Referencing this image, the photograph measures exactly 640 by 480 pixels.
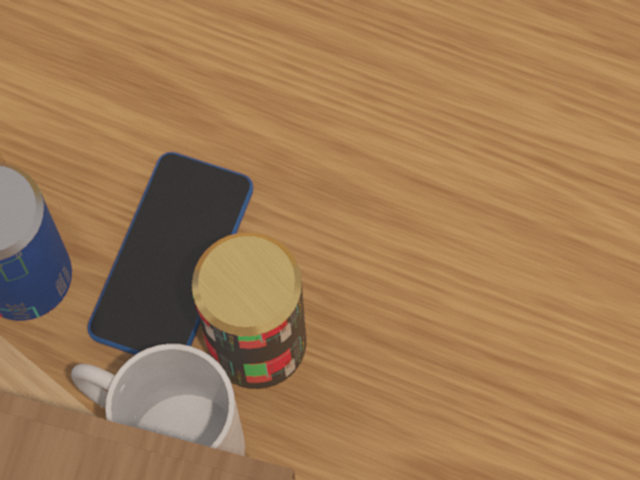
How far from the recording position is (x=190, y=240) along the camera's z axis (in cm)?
114.6

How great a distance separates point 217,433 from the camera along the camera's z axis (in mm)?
1099

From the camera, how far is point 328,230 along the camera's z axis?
1.156 metres

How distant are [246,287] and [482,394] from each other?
0.195 metres

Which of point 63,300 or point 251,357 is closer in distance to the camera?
point 251,357

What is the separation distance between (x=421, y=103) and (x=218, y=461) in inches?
15.78

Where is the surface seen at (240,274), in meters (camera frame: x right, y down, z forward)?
(-0.048, 0.021, 1.015)

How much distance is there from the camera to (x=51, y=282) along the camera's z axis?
43.30 inches

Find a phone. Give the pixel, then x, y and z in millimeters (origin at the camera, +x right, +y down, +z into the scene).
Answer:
[167,254], at (-103, 10, 1143)

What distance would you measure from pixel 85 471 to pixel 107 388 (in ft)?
0.514

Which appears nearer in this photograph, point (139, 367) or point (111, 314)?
point (139, 367)

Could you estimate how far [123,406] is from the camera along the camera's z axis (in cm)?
104.6

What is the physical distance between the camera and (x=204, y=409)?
3.626ft

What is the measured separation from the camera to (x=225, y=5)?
1221 mm

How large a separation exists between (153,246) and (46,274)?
0.293ft

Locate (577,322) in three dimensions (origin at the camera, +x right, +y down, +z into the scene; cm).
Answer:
(17.2, 5.5, 112.8)

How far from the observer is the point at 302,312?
3.441 ft
